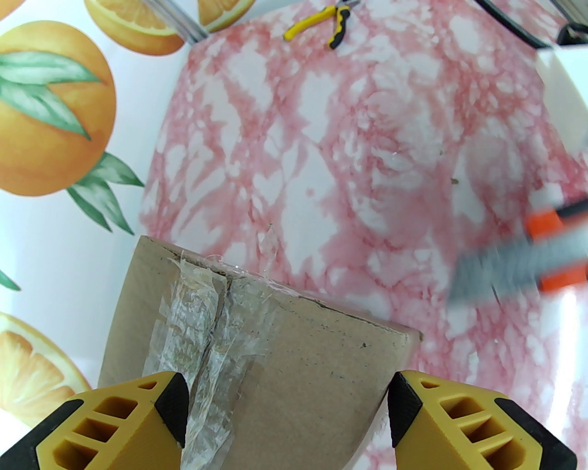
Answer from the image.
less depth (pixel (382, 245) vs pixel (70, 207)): pixel (382, 245)
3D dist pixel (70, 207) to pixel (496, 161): 0.490 m
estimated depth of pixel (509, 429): 0.046 m
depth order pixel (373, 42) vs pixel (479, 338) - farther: pixel (373, 42)
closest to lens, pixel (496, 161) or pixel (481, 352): pixel (481, 352)
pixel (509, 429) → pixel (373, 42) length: 0.406 m
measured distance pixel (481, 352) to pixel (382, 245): 0.126 m
